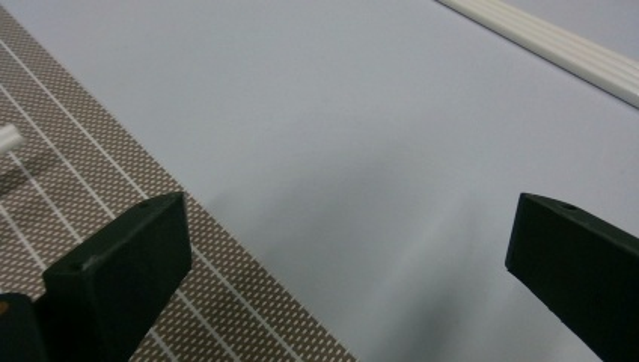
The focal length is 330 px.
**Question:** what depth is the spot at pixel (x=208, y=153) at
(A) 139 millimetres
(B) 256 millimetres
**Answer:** (A)

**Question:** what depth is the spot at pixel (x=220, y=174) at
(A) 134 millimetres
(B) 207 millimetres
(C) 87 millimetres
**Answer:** (A)

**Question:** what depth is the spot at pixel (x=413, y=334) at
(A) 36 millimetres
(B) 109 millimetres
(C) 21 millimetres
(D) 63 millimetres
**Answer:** (B)

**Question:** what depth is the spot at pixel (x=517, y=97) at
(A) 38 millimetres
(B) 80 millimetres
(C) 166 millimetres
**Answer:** (C)

